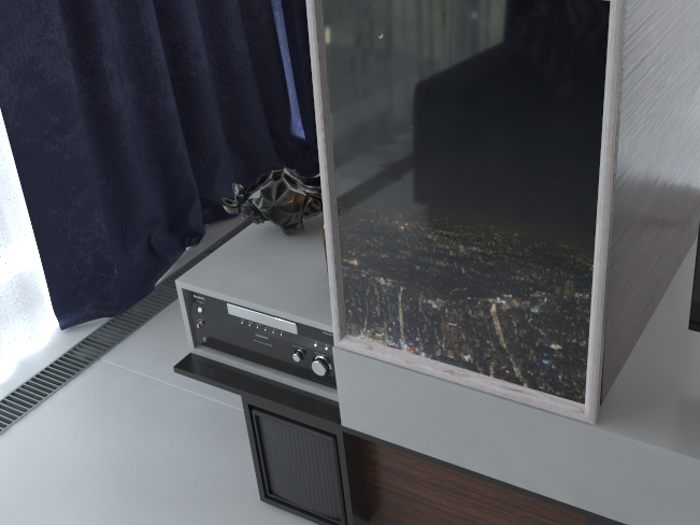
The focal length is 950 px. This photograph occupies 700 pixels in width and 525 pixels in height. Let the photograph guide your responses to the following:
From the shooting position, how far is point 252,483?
219 cm

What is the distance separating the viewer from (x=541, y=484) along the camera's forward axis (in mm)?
1636

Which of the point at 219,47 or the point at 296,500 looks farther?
the point at 219,47

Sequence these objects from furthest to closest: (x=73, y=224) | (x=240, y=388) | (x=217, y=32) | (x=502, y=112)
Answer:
(x=217, y=32), (x=73, y=224), (x=240, y=388), (x=502, y=112)

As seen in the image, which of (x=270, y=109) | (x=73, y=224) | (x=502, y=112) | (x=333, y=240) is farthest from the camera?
(x=270, y=109)

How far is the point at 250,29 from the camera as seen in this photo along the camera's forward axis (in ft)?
10.6

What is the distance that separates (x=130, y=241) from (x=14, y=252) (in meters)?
0.44

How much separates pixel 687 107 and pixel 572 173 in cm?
44

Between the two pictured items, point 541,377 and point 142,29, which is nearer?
point 541,377

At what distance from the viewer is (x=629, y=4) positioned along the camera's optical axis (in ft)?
4.03

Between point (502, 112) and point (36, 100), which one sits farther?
point (36, 100)

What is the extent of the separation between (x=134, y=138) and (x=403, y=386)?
150cm

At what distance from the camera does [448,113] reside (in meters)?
1.41

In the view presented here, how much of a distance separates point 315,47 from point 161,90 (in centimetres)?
147

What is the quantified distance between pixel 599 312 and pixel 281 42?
2261mm

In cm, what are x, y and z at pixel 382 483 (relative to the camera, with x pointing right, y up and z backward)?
(7, -45, -197)

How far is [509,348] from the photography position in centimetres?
155

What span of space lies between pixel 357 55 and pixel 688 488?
85 cm

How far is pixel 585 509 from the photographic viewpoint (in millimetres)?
1608

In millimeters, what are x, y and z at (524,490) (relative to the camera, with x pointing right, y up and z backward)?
(306, -399, -1666)

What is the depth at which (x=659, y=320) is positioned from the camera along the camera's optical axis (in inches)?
68.2

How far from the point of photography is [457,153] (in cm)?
143

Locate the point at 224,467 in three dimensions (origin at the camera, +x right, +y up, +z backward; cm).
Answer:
(-29, -48, -225)
